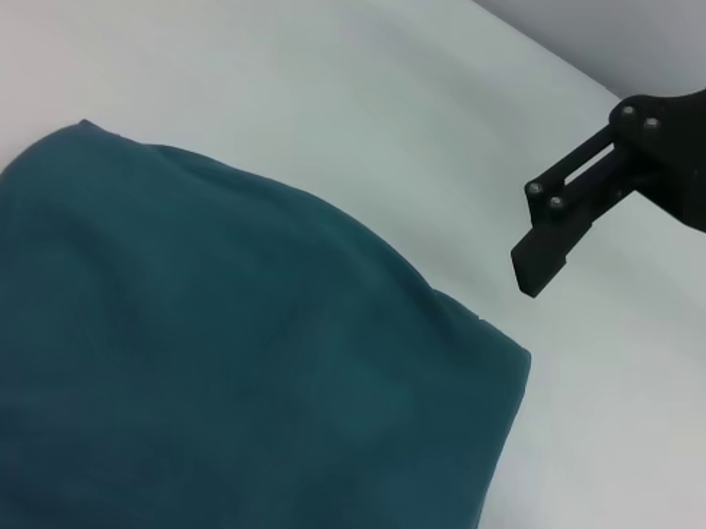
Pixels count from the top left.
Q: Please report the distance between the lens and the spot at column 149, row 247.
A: roughly 32.3 centimeters
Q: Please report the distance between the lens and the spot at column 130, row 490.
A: roughly 25.4 centimeters
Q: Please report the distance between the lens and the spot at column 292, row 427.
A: roughly 29.1 centimeters
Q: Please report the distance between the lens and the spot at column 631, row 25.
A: roughly 68.7 centimeters
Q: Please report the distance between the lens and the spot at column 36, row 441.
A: roughly 25.8 centimeters
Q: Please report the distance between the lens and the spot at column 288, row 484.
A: roughly 27.6 centimeters
